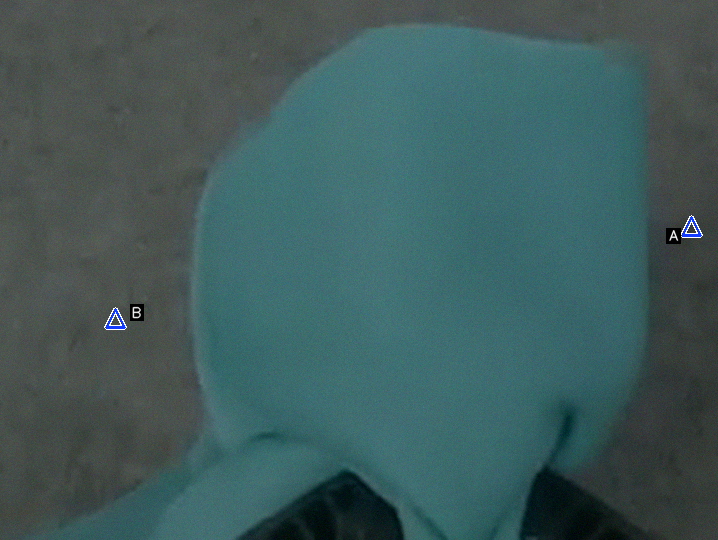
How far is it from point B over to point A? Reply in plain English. roughly 19.4 cm
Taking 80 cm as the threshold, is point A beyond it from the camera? nope
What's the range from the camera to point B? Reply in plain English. I'd say 42.5 cm.
